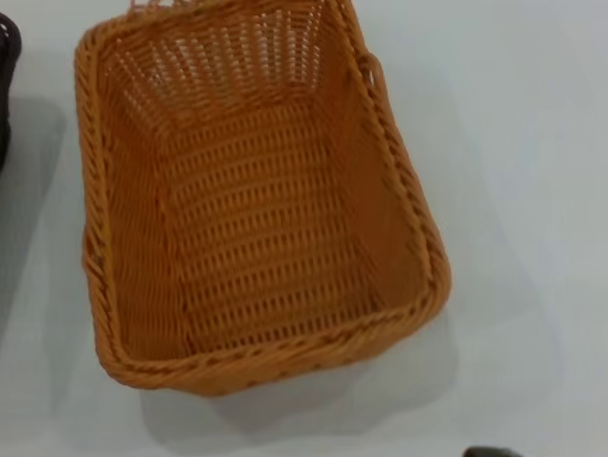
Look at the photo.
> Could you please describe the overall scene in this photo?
An empty, orange-brown woven basket sits on a plain, pale surface, seen from above. Part of a dark object shows at the left edge, and a small bit of something dark is visible at the bottom edge towards the right.
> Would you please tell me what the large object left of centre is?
It is a basket.
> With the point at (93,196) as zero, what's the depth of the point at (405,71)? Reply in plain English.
Depth-wise, the point at (405,71) exceeds the point at (93,196) by 15.5 cm.
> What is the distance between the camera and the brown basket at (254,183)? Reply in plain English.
The brown basket at (254,183) sits 59.6 cm from the camera.
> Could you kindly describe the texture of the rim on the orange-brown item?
The rim has a twisted, braided texture, like rope.
